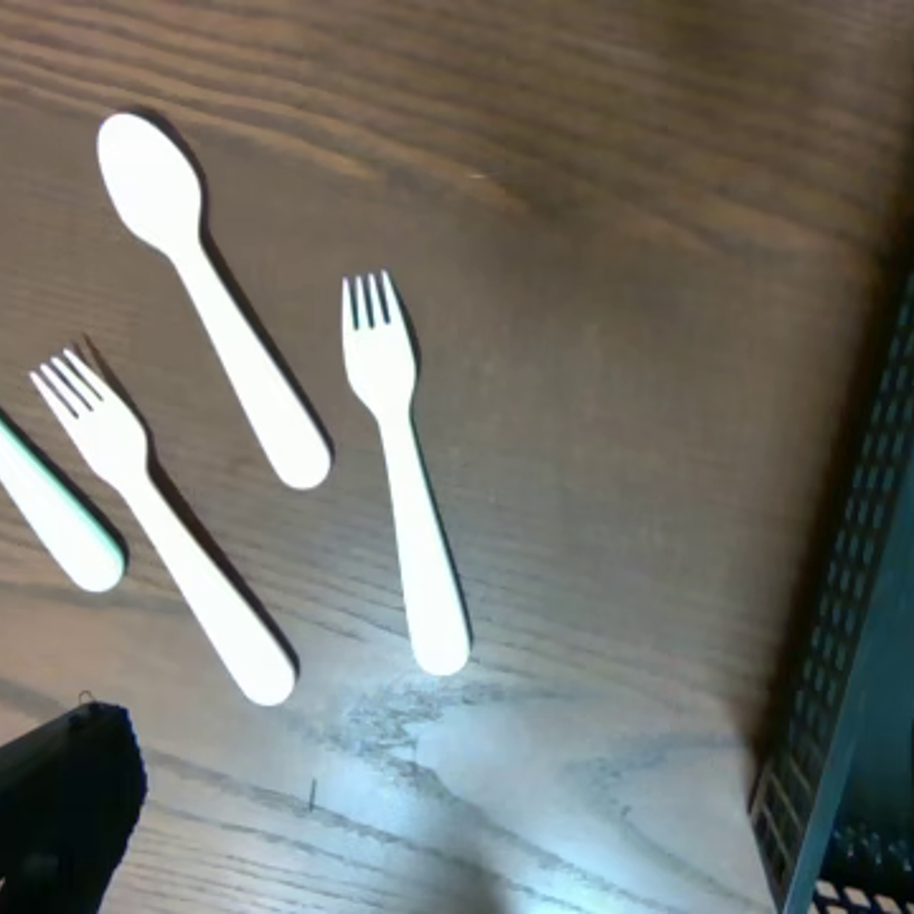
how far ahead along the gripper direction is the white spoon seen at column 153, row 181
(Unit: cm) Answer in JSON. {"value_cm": 26.4}
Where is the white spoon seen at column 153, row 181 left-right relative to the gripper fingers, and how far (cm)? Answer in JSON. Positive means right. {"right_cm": -14.0}
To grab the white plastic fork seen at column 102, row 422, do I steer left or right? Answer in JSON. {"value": "left"}
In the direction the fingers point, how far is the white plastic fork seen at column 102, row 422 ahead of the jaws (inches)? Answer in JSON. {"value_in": 9.0}
